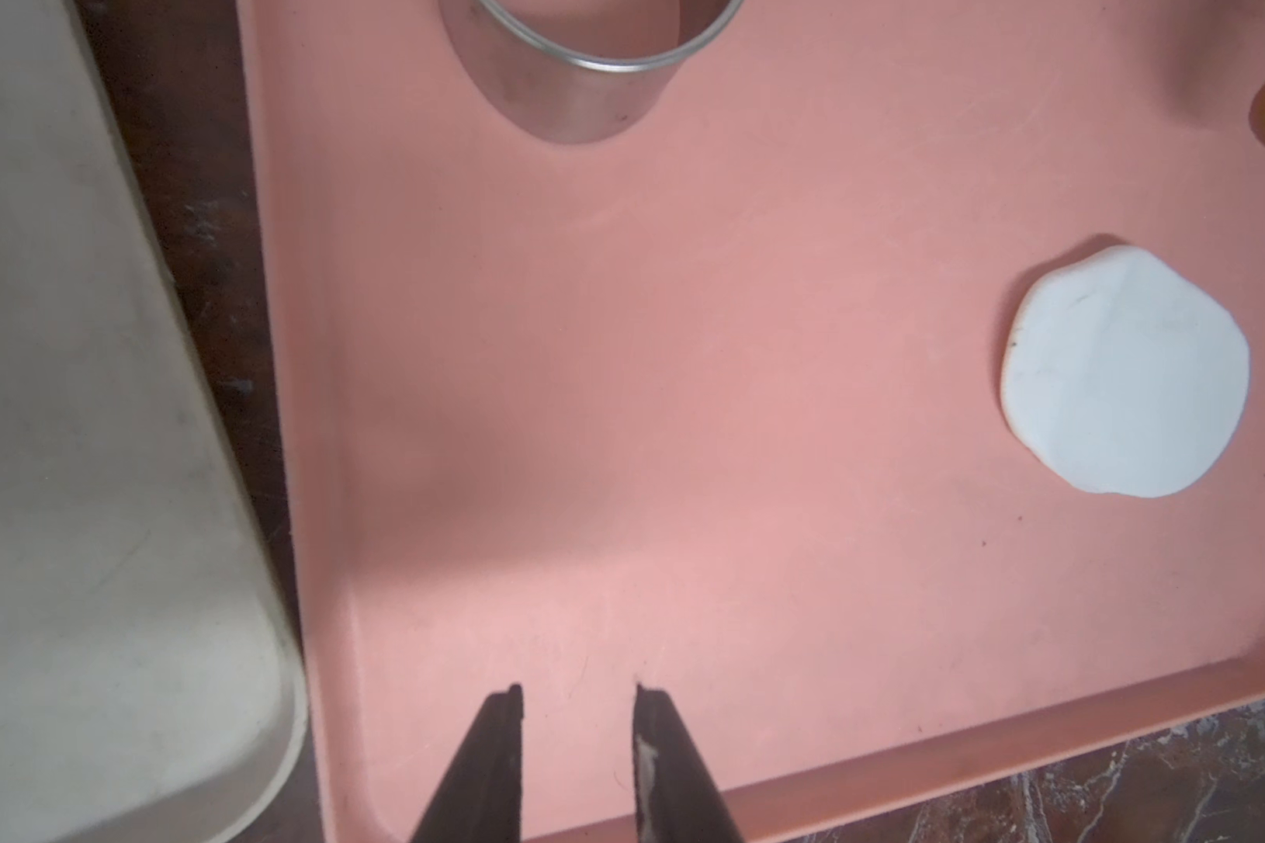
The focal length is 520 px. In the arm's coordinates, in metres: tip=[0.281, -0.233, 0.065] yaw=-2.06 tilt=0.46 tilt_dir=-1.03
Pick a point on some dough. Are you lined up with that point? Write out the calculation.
Dough: at (1130, 356)
Where the gripper would land: (529, 603)
Gap right in the picture: about 0.212 m
Gap up in the picture: about 0.064 m
Picture right, in the arm's axes = (cos(yaw), sin(yaw)) = (cos(-2.06), sin(-2.06)) = (-0.470, -0.883)
Picture up, in the arm's axes = (-sin(yaw), cos(yaw)) = (0.883, -0.470)
Move = gap right * picture right + gap up * picture up = 0.212 * (-0.470, -0.883) + 0.064 * (0.883, -0.470) = (-0.043, -0.217) m
Goal = tip + move = (0.281, -0.233) + (-0.043, -0.217) = (0.238, -0.450) m
Length of the move = sqrt((-0.043)^2 + (-0.217)^2) = 0.221 m
Lined up (within 0.02 m)? 0.221 >= 0.02, so no
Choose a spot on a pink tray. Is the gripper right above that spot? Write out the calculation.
Pink tray: at (653, 453)
Where the gripper would land: (529, 603)
Gap right in the picture: about 0.036 m
Gap up in the picture: about 0.039 m
Picture right, in the arm's axes = (cos(yaw), sin(yaw)) = (cos(-2.06), sin(-2.06)) = (-0.470, -0.883)
Picture up, in the arm's axes = (-sin(yaw), cos(yaw)) = (0.883, -0.470)
Move = gap right * picture right + gap up * picture up = 0.036 * (-0.470, -0.883) + 0.039 * (0.883, -0.470) = (0.018, -0.050) m
Goal = tip + move = (0.281, -0.233) + (0.018, -0.050) = (0.299, -0.283) m
Length of the move = sqrt(0.018^2 + (-0.050)^2) = 0.053 m
Lined up (within 0.02 m)? 0.053 >= 0.02, so no
